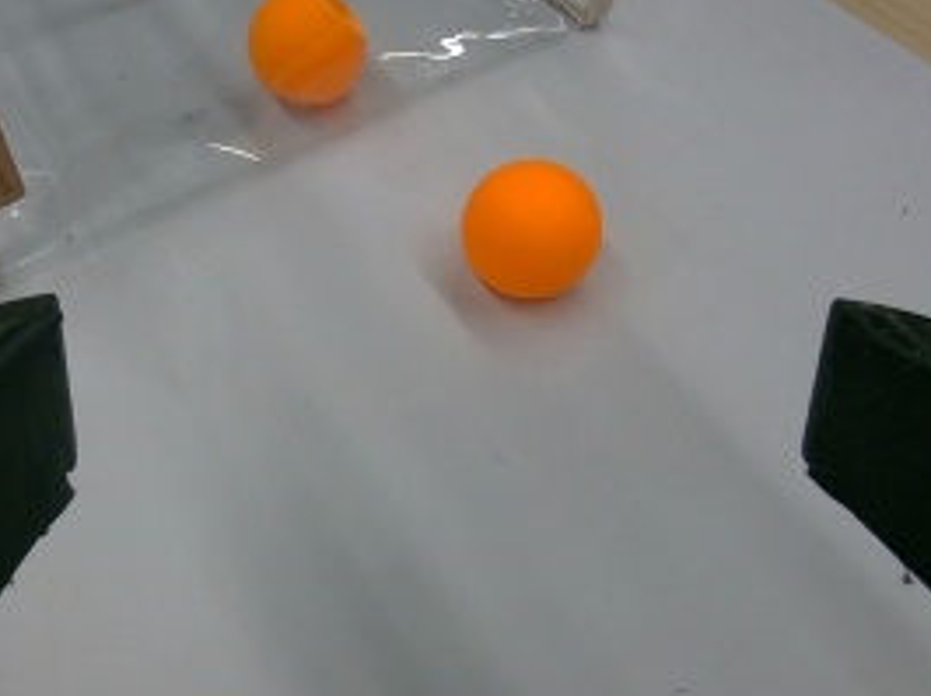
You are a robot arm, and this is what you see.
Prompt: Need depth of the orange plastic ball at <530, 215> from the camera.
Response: 20.7 centimeters

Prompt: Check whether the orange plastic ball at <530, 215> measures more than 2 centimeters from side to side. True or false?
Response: true

